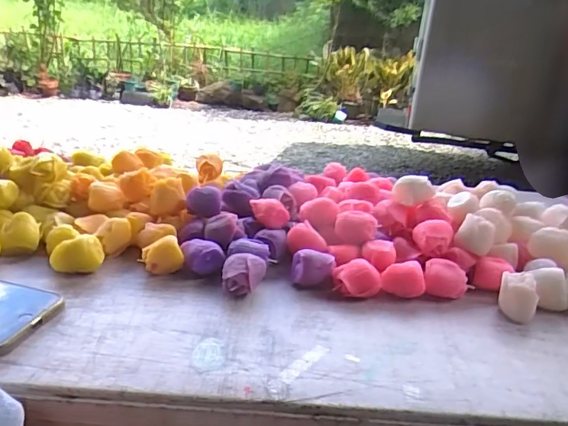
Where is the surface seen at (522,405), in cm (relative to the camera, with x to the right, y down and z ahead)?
(17.1, 13.8, 34.9)

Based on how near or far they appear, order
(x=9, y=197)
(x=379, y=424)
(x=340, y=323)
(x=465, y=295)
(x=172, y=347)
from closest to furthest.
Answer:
(x=379, y=424), (x=172, y=347), (x=340, y=323), (x=465, y=295), (x=9, y=197)

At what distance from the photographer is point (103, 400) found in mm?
343

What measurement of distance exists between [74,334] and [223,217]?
188 millimetres

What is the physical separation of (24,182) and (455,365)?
509 millimetres

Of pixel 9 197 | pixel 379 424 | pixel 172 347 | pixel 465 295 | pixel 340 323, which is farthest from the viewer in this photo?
pixel 9 197

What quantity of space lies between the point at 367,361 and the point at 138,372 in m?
0.176

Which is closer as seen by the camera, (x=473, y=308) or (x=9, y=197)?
(x=473, y=308)

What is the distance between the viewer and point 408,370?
0.379 metres

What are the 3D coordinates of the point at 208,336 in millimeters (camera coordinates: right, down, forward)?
(-62, 102, 403)

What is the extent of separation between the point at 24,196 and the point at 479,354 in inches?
20.55

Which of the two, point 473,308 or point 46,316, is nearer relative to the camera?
point 46,316

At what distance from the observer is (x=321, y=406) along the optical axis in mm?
341

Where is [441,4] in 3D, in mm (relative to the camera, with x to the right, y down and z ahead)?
(818, -1080, 2521)

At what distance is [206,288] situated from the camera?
0.473 m

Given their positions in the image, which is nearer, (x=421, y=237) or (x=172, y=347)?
(x=172, y=347)

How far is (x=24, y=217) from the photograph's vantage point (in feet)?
1.699

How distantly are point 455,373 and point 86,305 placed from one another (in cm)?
31.7

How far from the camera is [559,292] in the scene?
47.1cm

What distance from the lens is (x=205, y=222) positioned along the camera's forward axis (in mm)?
530

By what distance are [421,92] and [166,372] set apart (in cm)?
272.1

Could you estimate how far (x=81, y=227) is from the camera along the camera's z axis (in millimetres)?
525

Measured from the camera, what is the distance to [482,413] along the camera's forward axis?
13.42 inches
